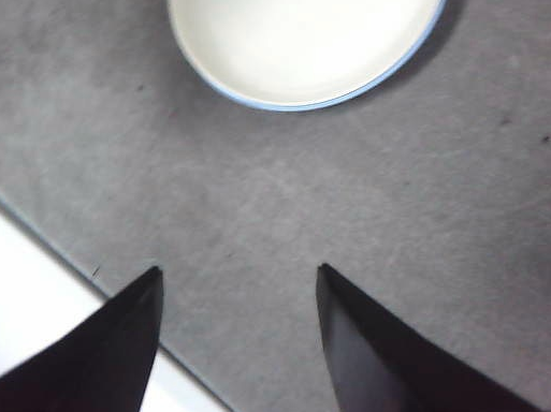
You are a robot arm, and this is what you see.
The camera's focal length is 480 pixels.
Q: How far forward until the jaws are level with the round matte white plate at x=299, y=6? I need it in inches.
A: 11.2 in
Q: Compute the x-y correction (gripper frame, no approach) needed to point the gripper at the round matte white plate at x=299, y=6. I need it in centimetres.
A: 4.7 cm to the right, 5.1 cm up
